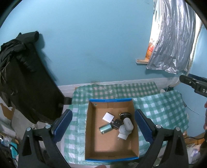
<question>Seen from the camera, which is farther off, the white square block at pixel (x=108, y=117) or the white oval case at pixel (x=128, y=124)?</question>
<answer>The white square block</answer>
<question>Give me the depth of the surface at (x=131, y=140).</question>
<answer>34 centimetres</answer>
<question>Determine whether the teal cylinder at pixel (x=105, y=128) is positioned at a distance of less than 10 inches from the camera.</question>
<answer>No</answer>
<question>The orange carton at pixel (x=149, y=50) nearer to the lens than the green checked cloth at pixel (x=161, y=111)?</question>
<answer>No</answer>
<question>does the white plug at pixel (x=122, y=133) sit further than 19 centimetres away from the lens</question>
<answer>Yes</answer>
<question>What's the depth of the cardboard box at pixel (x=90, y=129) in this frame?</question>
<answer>38 centimetres</answer>
